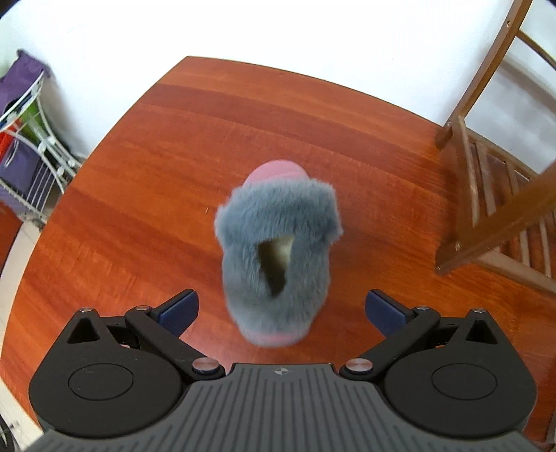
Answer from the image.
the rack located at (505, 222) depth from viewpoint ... 15.5 centimetres
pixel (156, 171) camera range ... 30.2 centimetres
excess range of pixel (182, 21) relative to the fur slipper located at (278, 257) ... 18.1 centimetres
